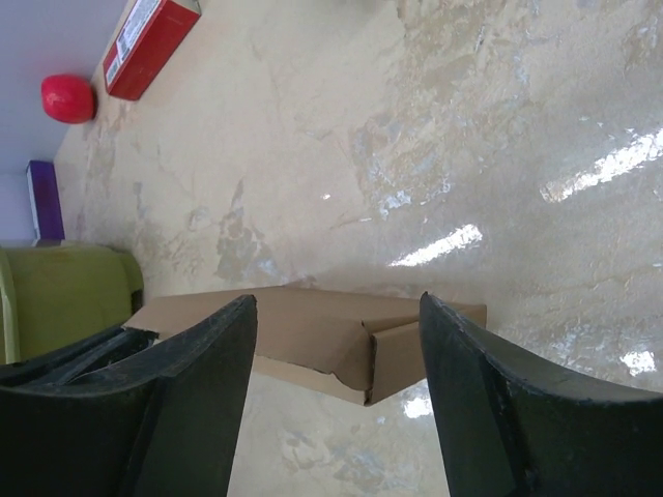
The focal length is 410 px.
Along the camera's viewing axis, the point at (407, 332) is 0.193 metres out.
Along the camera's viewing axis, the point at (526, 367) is 0.081 metres out.
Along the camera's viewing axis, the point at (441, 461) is 0.303 metres out.
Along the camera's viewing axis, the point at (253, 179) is 0.421 metres out.
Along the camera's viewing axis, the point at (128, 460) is 0.063 metres out.
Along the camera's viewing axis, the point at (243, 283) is 0.442 metres out.
